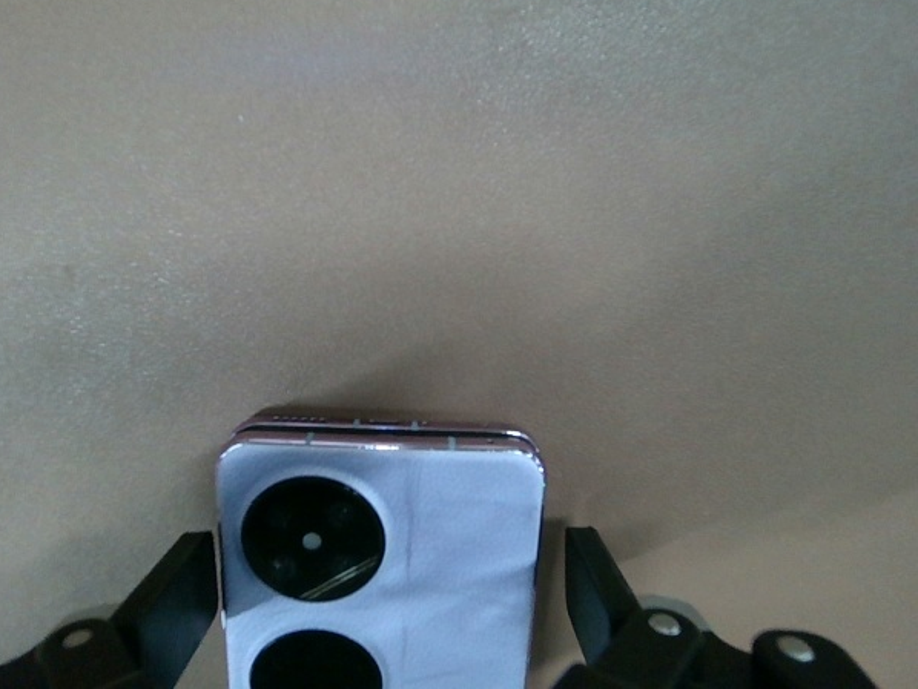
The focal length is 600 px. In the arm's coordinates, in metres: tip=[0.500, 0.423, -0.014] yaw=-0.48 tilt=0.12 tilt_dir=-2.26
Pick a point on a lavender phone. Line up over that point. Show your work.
Lavender phone: pixel (398, 542)
Spot straight below the gripper: (391, 539)
Error right in the image: about 0.005 m
Error up in the image: about 0.019 m
Image right, in the arm's axes = (cos(yaw), sin(yaw)) = (cos(-0.48), sin(-0.48)) = (0.887, -0.462)
Image up, in the arm's axes = (-sin(yaw), cos(yaw)) = (0.462, 0.887)
Move = error right * image right + error up * image up = 0.005 * (0.887, -0.462) + 0.019 * (0.462, 0.887) = (0.013, 0.015) m
New position = tip + move = (0.500, 0.423) + (0.013, 0.015) = (0.513, 0.438) m
Length of the move = sqrt(0.013^2 + 0.015^2) = 0.01985 m
Already lined up (within 0.02 m)? 0.01985 < 0.02, so yes
